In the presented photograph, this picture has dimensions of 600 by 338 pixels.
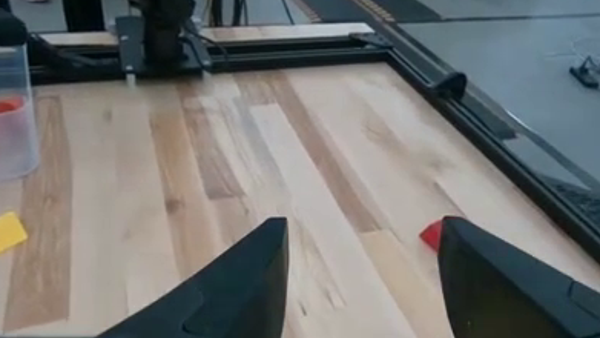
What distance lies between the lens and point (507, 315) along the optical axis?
0.074 m

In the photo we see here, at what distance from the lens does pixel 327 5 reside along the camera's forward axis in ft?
11.994

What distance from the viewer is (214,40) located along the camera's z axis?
853mm

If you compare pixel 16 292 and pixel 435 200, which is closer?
pixel 16 292

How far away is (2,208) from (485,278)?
1.714 feet

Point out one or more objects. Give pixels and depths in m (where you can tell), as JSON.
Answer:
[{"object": "yellow block", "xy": [2, 232], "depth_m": 0.454}, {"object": "red block", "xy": [430, 234]}]

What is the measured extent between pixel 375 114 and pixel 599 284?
352 millimetres

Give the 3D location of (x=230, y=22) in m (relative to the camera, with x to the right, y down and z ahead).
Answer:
(-0.218, -0.465, 1.575)

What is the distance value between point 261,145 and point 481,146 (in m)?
0.288

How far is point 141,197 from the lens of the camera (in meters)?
0.522

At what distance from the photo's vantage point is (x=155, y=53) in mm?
721

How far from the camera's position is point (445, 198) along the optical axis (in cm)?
56.1

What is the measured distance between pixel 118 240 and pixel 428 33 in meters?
3.392

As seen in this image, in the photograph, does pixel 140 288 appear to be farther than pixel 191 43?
No

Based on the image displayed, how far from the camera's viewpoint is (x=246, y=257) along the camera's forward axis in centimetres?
8.4

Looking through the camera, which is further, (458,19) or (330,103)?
(458,19)

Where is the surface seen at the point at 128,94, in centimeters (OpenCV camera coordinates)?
(-23.6, -10.3, 68.9)

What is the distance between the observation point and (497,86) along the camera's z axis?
2.908 meters
